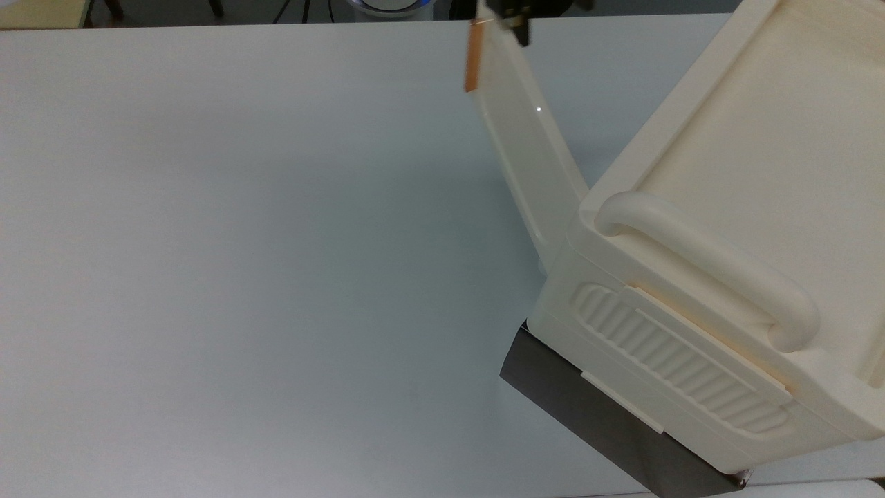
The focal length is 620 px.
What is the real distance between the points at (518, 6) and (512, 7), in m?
0.009
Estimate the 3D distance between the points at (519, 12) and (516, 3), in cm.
1.0
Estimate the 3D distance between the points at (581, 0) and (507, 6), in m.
0.108
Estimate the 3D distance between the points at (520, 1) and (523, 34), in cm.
3.9
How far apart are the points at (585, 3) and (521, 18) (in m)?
0.082
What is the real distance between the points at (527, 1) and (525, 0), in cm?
0.3
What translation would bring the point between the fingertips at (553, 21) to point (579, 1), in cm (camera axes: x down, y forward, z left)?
-2.2, 0.6, -2.7
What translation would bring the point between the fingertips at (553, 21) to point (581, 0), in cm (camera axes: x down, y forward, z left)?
-2.2, 0.2, -2.8
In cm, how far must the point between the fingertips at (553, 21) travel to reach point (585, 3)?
3.6
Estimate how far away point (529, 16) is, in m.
0.564
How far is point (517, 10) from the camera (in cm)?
55.7
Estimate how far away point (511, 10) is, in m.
0.545
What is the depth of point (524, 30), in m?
0.576
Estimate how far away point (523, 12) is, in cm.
56.0
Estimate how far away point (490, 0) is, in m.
0.550
